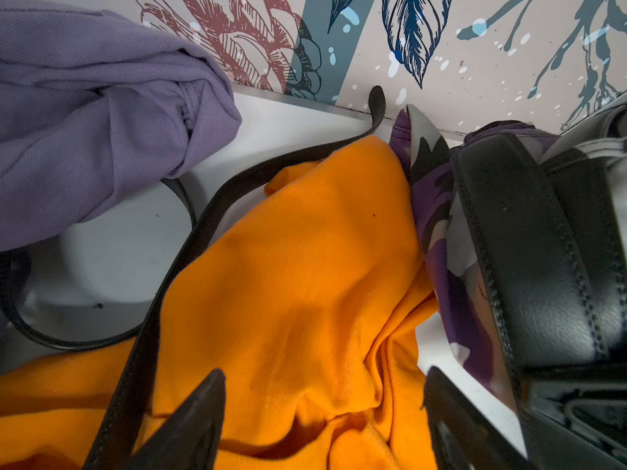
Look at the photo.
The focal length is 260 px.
What's the z-distance of point (169, 323) from the camera? -> 16.1 cm
Along the optical axis, what's the offset from point (89, 187) to point (314, 96)? -> 24.8 cm
In this picture, how far from the camera is point (357, 291)? -> 22.3 cm
Q: distance between point (314, 96) and point (510, 199)? -> 38.6 cm
What is the distance between point (210, 415) and point (89, 187), measured point to point? -> 17.5 cm
How far would I have to move to get from point (354, 434) to point (169, 323) in a straight line? -> 15.2 cm
Could you estimate how far point (210, 415) is from the camera? -> 8.5 cm
Am I right that point (354, 434) is closer to the camera than point (510, 199), or not? Yes or no? -> No
